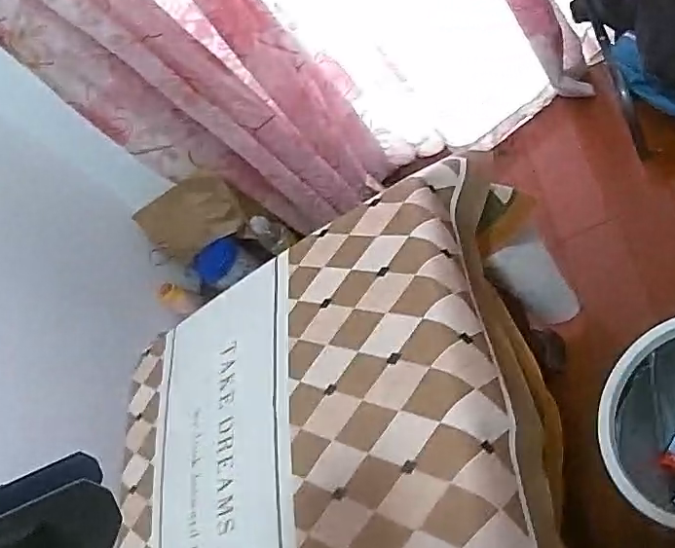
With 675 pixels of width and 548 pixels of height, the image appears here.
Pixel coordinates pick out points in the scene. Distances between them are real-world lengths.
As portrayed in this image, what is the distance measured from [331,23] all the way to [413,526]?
3.280ft

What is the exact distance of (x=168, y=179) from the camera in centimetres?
152.5

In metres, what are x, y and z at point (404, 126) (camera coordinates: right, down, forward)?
(0.145, -0.348, 1.381)

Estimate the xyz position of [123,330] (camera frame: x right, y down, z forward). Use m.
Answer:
(-0.514, 0.113, 1.371)

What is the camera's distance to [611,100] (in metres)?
1.181

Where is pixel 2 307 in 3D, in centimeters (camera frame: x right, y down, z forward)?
(-70.8, 3.2, 112.3)

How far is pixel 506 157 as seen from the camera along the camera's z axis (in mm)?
1284

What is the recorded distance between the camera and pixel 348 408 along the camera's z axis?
592 millimetres

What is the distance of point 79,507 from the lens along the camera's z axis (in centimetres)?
13.2

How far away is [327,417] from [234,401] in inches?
6.51

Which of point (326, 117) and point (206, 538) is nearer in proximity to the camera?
point (206, 538)

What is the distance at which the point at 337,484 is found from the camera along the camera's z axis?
1.804ft

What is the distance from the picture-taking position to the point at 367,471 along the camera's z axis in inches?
21.09

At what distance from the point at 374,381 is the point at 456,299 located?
117 mm

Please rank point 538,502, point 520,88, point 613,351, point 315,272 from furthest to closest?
point 520,88
point 613,351
point 315,272
point 538,502

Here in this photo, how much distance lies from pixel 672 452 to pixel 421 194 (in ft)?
1.479

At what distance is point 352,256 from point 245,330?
0.176 m

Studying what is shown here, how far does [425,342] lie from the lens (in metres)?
0.572

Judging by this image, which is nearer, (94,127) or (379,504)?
(379,504)

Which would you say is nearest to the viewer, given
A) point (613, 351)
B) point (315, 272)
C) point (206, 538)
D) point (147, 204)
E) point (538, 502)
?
point (538, 502)

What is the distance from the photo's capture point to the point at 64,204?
4.534 ft

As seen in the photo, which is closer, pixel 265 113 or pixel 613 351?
pixel 613 351

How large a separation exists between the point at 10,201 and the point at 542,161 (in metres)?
1.184
